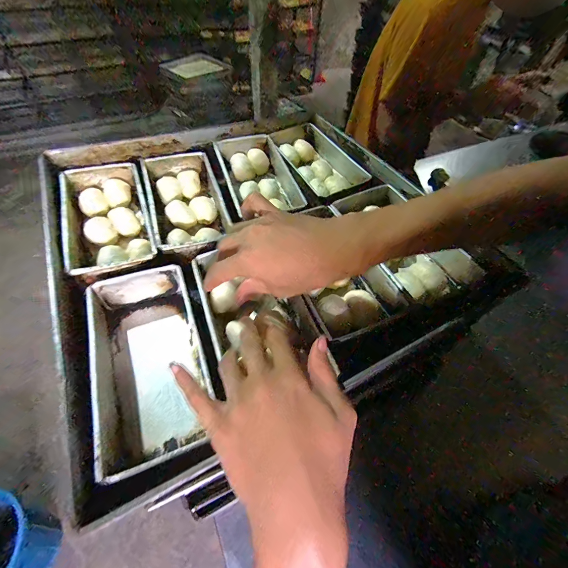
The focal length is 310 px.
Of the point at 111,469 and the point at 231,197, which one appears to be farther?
the point at 231,197

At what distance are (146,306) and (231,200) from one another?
0.609 feet

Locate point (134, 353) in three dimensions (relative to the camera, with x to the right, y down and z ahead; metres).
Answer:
(-0.165, 0.077, 0.339)

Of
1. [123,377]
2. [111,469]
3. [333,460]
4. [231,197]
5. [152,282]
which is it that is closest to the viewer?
[333,460]

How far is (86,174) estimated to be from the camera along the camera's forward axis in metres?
0.448

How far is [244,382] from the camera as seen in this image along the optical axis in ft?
0.765

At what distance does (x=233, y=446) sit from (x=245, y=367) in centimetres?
5.7

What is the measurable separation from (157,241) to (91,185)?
17.9cm

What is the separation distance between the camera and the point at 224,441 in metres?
0.212

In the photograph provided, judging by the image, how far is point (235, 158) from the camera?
52.6cm

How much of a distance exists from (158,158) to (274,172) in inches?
7.49

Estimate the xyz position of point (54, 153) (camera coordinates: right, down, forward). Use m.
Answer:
(-0.320, -0.183, 0.428)

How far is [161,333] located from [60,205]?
21.6 cm

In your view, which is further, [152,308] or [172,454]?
[152,308]

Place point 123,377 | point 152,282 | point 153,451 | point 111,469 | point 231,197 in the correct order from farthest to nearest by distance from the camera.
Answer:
point 231,197, point 152,282, point 123,377, point 153,451, point 111,469

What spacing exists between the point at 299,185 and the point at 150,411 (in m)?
0.360

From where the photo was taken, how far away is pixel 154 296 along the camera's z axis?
1.234 feet

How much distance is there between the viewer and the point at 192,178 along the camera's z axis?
48.3 centimetres

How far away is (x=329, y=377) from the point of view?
0.241 metres

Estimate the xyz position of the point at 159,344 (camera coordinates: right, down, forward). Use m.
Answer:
(-0.143, 0.069, 0.350)

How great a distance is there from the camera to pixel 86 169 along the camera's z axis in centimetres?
44.6

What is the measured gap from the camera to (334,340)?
304 mm
